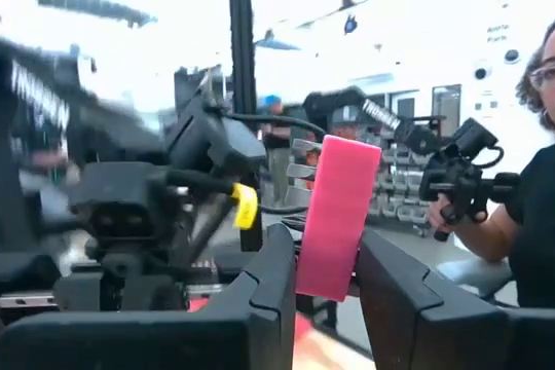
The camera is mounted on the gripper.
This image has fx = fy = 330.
Prompt: Would the pink tool handle go between two walls 4.1 cm apart?
Response: yes

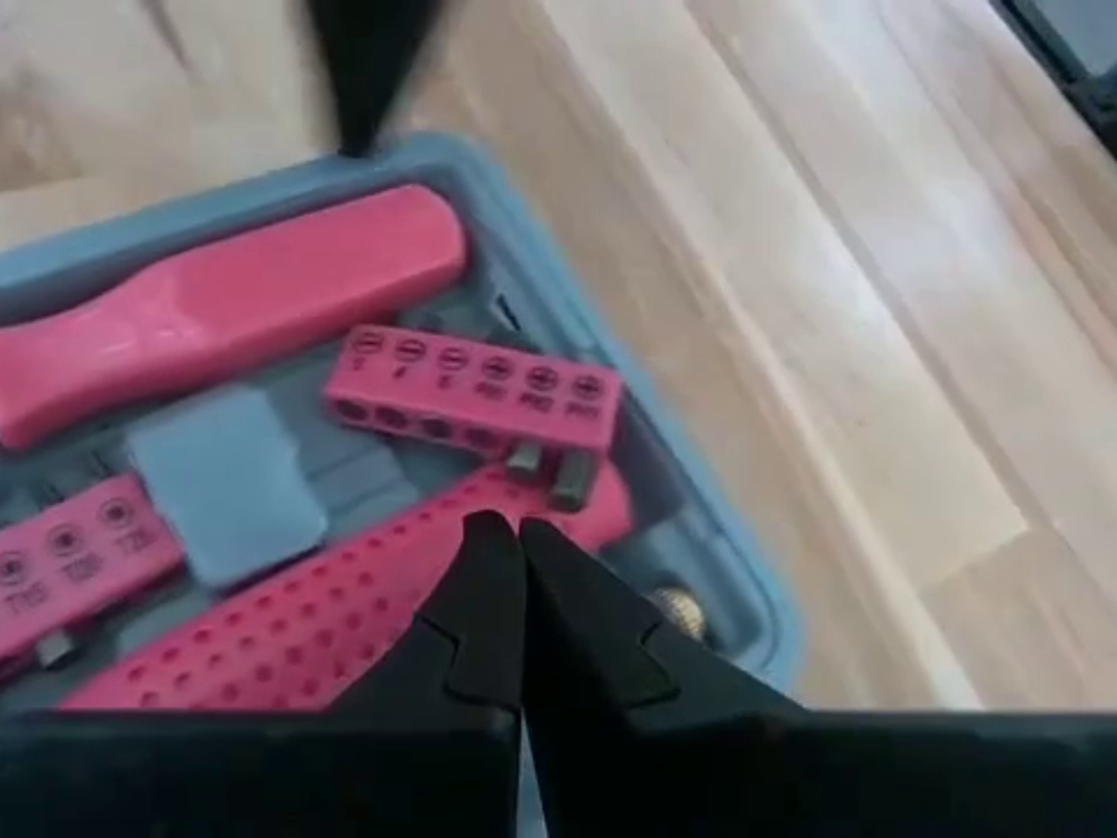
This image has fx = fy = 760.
Prompt: Would the small grey block go between two walls 5.2 cm apart?
Response: yes

